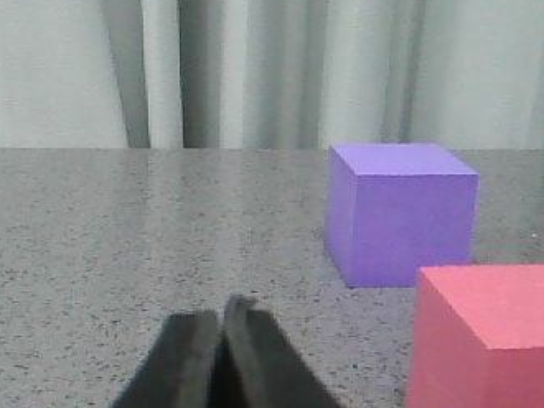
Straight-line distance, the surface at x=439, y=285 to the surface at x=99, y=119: 428 mm.
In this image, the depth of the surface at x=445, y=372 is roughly 270 mm.
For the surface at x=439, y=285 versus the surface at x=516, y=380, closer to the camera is the surface at x=516, y=380.
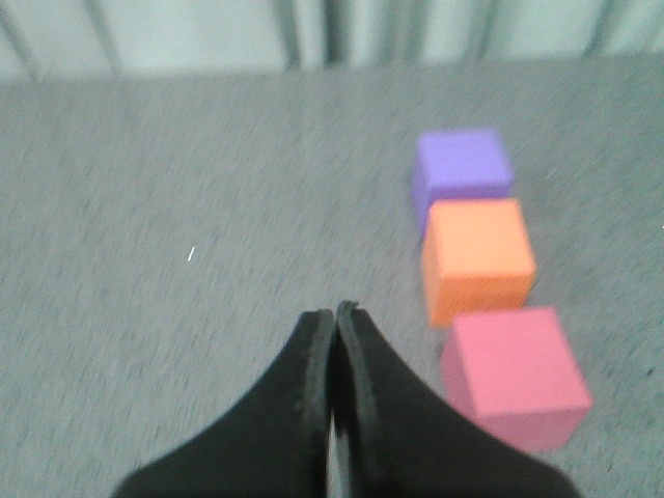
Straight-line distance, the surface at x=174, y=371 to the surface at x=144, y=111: 327 mm.
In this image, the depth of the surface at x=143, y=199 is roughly 468 mm.
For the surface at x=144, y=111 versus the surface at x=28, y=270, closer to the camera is the surface at x=28, y=270.
